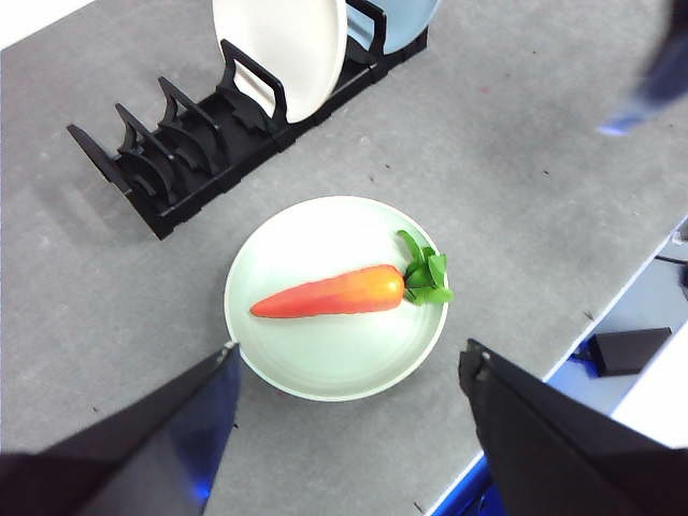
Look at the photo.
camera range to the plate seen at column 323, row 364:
426 millimeters
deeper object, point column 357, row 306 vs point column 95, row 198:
point column 95, row 198
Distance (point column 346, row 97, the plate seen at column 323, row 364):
326 millimeters
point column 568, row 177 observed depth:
515 millimeters
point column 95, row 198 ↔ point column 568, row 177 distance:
508 millimeters
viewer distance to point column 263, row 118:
548 millimeters
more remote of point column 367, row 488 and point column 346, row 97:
point column 346, row 97
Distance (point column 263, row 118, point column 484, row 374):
490 millimeters
